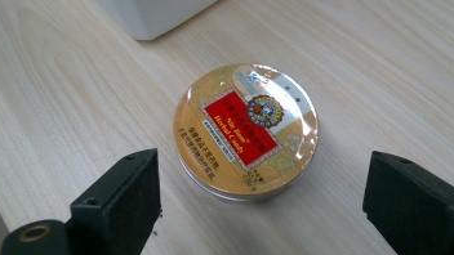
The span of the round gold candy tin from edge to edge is 69 mm.
